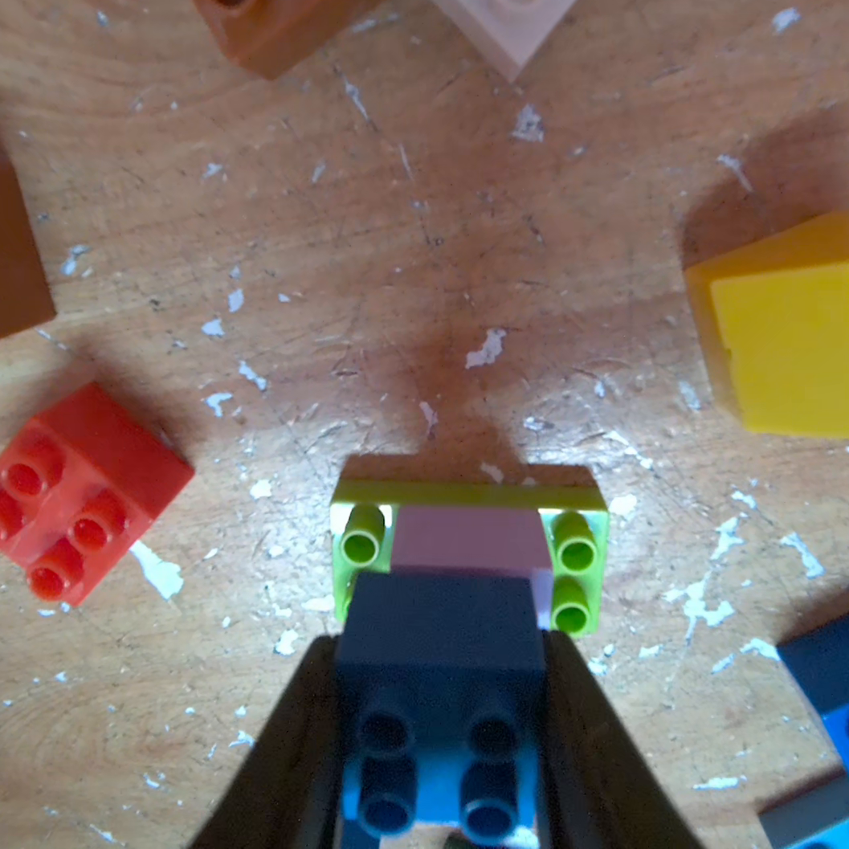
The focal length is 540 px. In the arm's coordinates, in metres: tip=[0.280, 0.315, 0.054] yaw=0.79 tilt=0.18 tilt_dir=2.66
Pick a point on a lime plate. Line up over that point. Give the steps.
Lime plate: at (576, 552)
Where the gripper would land: (444, 662)
Gap right in the image ≈ 0.029 m
Gap up in the image ≈ 0.001 m
Image right, in the arm's axes = (cos(yaw), sin(yaw)) = (cos(0.79), sin(0.79)) = (0.704, 0.710)
Image up, in the arm's axes = (-sin(yaw), cos(yaw)) = (-0.710, 0.704)
Move = gap right × image right + gap up × image up = 0.029 × (0.704, 0.710) + 0.001 × (-0.710, 0.704) = (0.020, 0.021) m
Target = tip + move = (0.280, 0.315) + (0.020, 0.021) = (0.300, 0.336) m
Distance to move = √(0.020² + 0.021²) = 0.029 m
Lined up to begin with (within 0.02 m)? 0.029 ≥ 0.02, so no
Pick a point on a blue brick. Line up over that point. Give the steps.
Blue brick: at (441, 661)
Where the gripper would land: (444, 662)
Gap right in the image ≈ 0.001 m
Gap up in the image ≈ 0.018 m
Image right, in the arm's axes = (cos(yaw), sin(yaw)) = (cos(0.79), sin(0.79)) = (0.704, 0.710)
Image up, in the arm's axes = (-sin(yaw), cos(yaw)) = (-0.710, 0.704)
Move = gap right × image right + gap up × image up = 0.001 × (0.704, 0.710) + 0.018 × (-0.710, 0.704) = (-0.012, 0.013) m
Target = tip + move = (0.280, 0.315) + (-0.012, 0.013) = (0.268, 0.328) m
Distance to move = √((-0.012)² + 0.013²) = 0.018 m
Lined up to begin with (within 0.02 m)? 0.018 < 0.02, so yes
